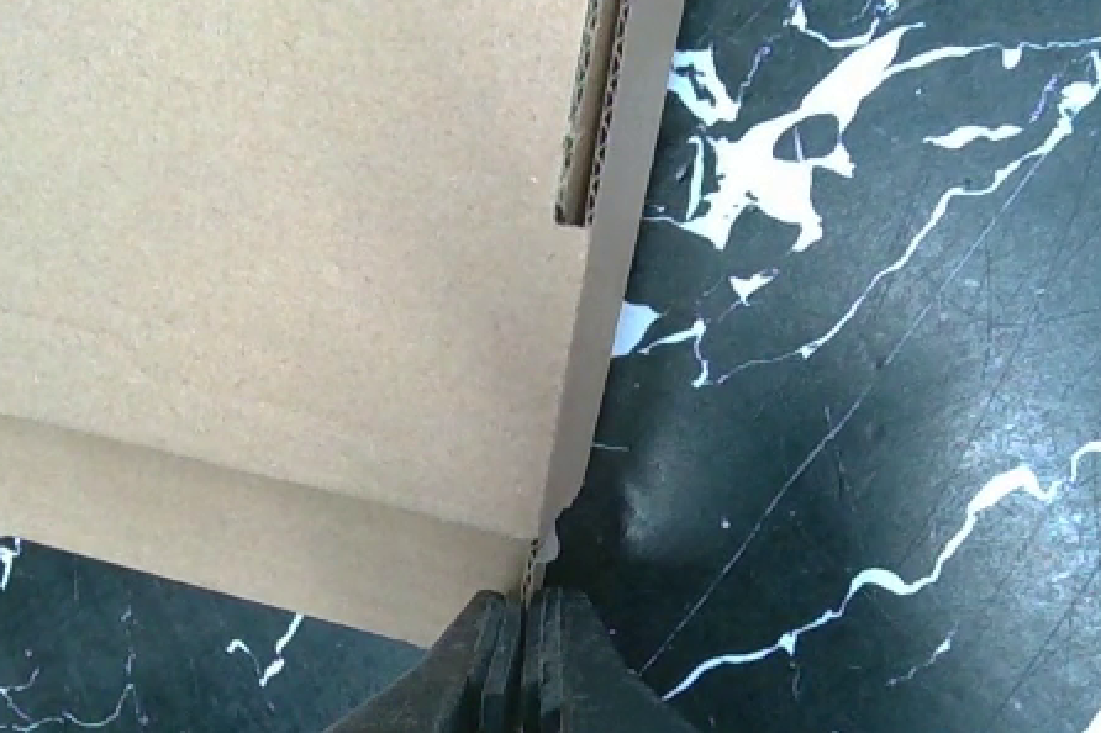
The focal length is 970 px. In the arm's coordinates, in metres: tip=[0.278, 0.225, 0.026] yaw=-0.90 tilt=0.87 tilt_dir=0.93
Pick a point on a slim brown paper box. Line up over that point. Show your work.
Slim brown paper box: at (188, 280)
Going straight down, the gripper lands at: (524, 609)
Error right in the image ≈ -0.036 m
Error up in the image ≈ 0.046 m
Image right, in the arm's axes = (cos(yaw), sin(yaw)) = (cos(-0.90), sin(-0.90)) = (0.622, -0.783)
Image up, in the arm's axes = (-sin(yaw), cos(yaw)) = (0.783, 0.622)
Move = error right × image right + error up × image up = -0.036 × (0.622, -0.783) + 0.046 × (0.783, 0.622) = (0.014, 0.057) m
Target = tip + move = (0.278, 0.225) + (0.014, 0.057) = (0.292, 0.282) m
Distance to move = √(0.014² + 0.057²) = 0.059 m
Lined up before the move (within 0.02 m)? 0.059 ≥ 0.02, so no
